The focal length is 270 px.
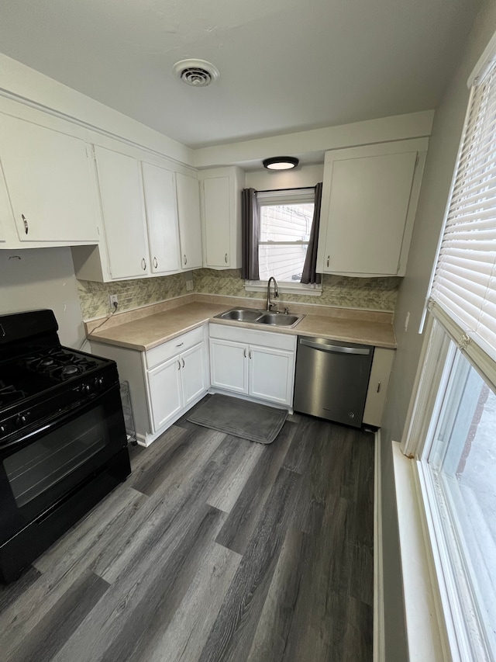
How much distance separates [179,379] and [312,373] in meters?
1.22

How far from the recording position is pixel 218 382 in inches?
115

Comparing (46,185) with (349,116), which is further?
(349,116)

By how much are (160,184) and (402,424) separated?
2.57m

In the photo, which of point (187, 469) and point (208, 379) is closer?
point (187, 469)

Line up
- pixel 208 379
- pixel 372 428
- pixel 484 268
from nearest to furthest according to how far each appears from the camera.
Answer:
pixel 484 268 → pixel 372 428 → pixel 208 379

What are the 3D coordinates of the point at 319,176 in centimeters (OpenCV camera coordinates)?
(68, -147, 258)

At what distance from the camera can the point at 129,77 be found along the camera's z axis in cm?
151

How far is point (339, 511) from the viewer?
67.9 inches

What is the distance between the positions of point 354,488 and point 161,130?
3110 millimetres

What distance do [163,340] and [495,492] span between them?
200 cm

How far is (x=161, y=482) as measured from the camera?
1.93 meters

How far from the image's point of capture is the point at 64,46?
1.28 m

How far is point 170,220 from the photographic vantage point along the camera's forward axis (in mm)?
2533

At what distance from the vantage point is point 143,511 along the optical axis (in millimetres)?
1723

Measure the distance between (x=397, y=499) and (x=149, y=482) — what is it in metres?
1.60

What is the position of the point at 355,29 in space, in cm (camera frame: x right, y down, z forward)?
(46, -130, 117)

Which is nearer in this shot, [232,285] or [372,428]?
[372,428]

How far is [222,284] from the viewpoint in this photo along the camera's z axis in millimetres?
3293

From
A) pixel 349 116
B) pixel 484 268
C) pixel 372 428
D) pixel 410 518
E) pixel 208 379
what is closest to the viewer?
pixel 484 268

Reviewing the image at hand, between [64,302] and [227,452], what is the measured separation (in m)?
1.73

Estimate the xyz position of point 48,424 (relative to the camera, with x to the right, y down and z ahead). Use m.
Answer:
(-1.03, 0.49, 1.40)

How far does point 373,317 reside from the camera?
8.63 feet
